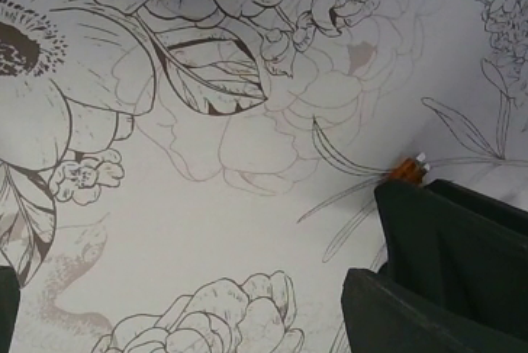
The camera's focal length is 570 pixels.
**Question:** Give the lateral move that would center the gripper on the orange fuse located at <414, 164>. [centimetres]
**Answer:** 11.1cm to the right.

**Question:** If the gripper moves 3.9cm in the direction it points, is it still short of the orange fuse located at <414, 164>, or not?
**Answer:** Yep.

